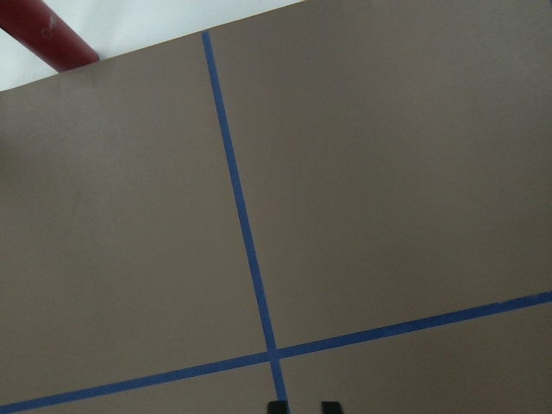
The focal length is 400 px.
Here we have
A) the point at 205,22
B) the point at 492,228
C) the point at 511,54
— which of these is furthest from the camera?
the point at 205,22

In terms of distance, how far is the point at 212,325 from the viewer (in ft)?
1.403

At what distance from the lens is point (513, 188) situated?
0.409 metres

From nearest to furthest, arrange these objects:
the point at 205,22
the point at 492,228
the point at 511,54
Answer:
the point at 492,228 < the point at 511,54 < the point at 205,22

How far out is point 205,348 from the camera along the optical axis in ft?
1.393

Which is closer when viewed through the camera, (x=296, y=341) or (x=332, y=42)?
(x=296, y=341)

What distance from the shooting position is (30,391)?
1.452 feet

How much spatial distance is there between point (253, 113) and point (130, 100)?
15.5 centimetres

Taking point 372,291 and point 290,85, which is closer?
point 372,291

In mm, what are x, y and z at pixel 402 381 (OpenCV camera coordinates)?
(123, 169, 392)

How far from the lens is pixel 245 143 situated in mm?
459

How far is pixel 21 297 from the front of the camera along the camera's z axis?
464 mm

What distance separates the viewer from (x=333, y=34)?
46.9 cm

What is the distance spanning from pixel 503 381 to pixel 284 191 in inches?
11.18

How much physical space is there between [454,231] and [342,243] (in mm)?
113

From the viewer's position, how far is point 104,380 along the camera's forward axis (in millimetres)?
434

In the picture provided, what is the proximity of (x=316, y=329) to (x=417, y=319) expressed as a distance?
0.102 metres

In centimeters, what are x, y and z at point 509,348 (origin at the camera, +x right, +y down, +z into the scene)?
(22.3, 13.3, 38.4)

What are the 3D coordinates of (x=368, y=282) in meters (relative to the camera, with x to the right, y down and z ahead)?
(0.095, 0.075, 0.413)

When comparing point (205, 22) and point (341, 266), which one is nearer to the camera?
point (341, 266)

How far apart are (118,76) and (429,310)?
0.450m

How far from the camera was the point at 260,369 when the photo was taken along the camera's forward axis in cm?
41.3

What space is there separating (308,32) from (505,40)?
219mm
